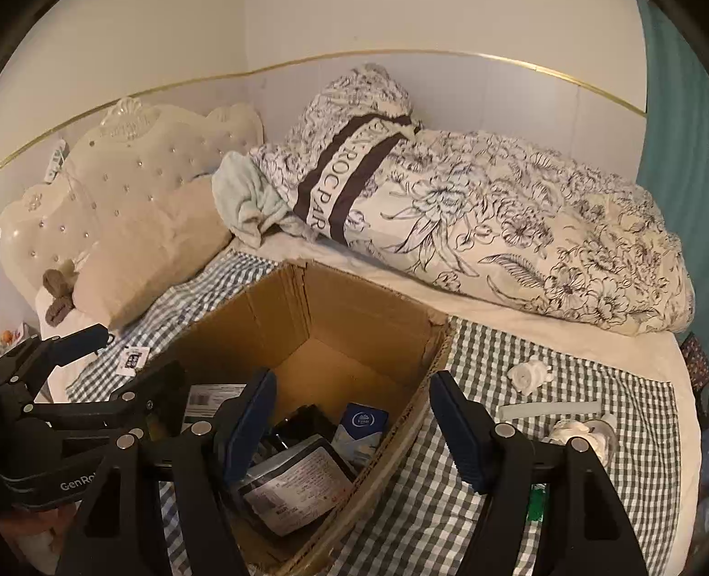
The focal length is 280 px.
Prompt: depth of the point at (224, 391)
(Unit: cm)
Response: About 26.2 cm.

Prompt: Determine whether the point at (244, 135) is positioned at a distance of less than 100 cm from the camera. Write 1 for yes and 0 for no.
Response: 0

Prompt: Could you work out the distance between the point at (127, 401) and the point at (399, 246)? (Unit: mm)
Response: About 478 mm.

